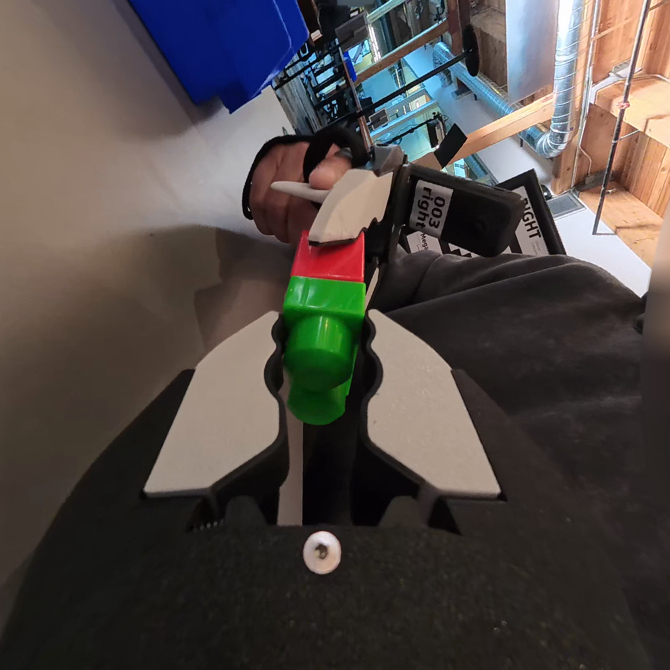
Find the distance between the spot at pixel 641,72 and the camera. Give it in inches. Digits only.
123.3

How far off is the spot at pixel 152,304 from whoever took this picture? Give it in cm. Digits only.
17.0

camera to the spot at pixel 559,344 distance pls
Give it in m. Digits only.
0.338

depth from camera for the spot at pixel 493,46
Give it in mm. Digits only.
4369

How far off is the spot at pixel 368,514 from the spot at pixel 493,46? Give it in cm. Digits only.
618.7

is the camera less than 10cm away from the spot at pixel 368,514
no

